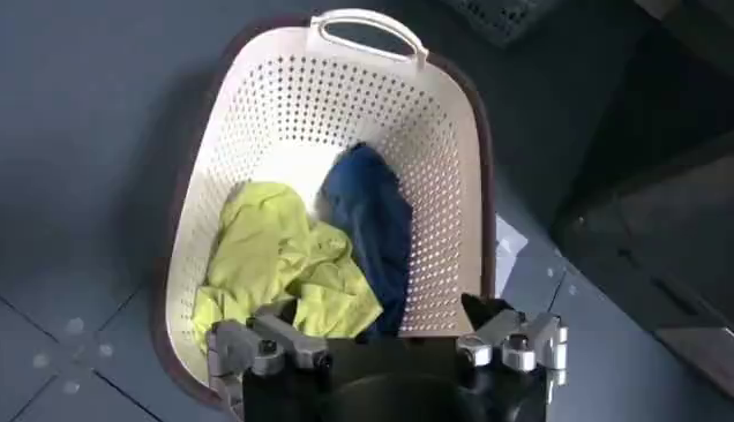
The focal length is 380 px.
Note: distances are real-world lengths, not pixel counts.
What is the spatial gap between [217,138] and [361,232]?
226 mm

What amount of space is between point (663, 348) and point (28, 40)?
3.850 ft

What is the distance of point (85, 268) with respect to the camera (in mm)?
496

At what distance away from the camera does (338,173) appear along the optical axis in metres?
0.597

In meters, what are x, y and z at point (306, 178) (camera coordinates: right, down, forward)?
(-0.097, -0.053, 0.614)

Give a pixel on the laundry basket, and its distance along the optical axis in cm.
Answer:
(331, 126), 59.7 cm

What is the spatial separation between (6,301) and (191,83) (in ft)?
1.291

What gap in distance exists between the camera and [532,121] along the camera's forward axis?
2.627ft

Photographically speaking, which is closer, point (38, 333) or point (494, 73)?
point (38, 333)

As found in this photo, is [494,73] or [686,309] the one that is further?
[494,73]

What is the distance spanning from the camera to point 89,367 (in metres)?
0.458

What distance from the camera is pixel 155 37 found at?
64.5 centimetres

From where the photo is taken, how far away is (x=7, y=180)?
0.509 metres

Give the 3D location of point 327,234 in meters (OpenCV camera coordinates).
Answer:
(-0.052, 0.031, 0.500)

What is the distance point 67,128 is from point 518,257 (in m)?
0.743

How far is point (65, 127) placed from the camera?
0.554 meters

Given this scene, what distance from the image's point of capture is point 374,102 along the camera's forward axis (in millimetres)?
537
